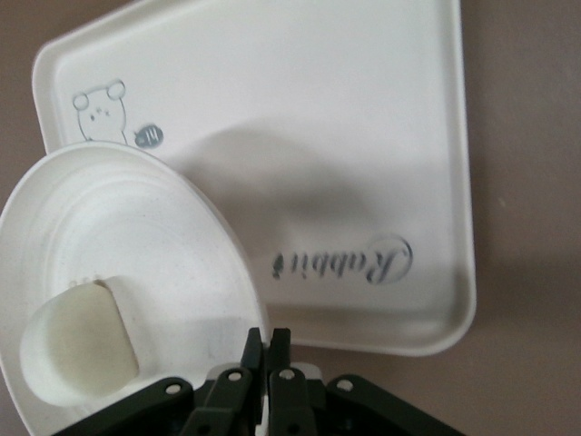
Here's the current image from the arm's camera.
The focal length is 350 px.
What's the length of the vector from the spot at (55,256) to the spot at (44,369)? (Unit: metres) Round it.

0.07 m.

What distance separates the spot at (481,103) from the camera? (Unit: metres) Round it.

0.16 m.

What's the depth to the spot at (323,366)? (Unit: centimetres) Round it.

23 cm.

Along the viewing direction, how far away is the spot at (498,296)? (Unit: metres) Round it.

0.18 m.

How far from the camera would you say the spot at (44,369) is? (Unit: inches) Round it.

6 in.

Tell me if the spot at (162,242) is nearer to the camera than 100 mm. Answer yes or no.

No.

